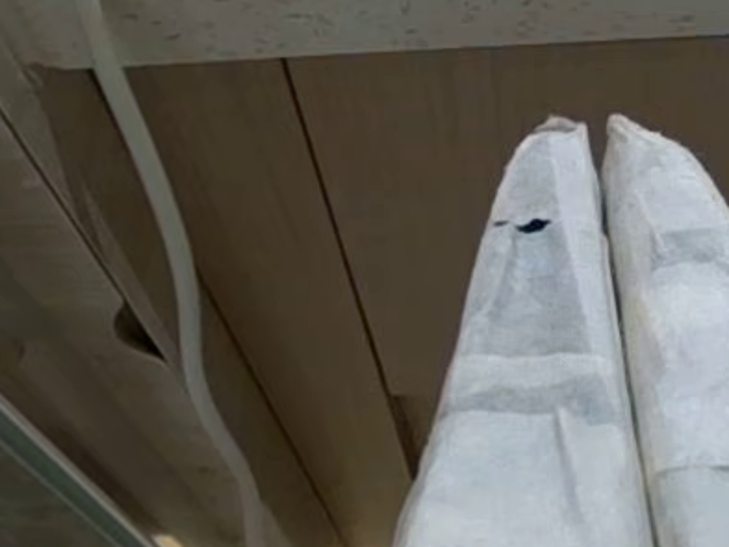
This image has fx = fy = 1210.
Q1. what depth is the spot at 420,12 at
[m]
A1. 0.298 metres

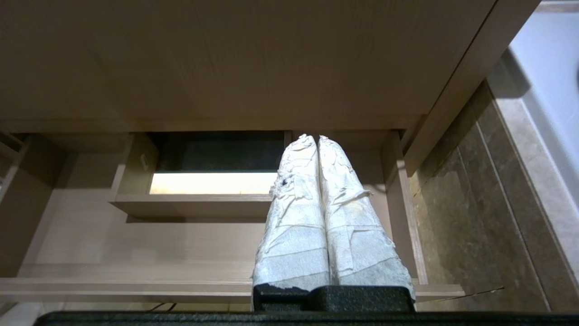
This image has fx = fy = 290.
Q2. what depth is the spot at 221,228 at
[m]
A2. 0.753 metres

